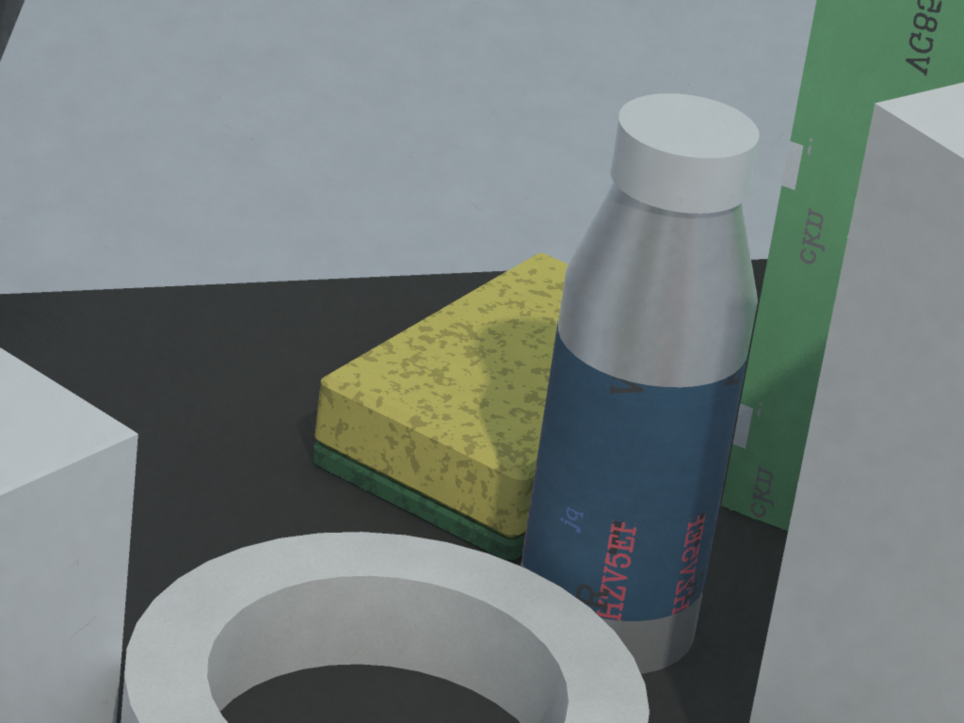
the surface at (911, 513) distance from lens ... 0.603 m.
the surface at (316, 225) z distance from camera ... 2.296 m.
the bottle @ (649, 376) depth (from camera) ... 0.672 m.
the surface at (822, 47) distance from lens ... 0.712 m.
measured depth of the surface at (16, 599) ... 0.618 m.
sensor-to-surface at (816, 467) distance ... 0.623 m.
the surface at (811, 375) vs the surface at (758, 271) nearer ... The surface at (811, 375).
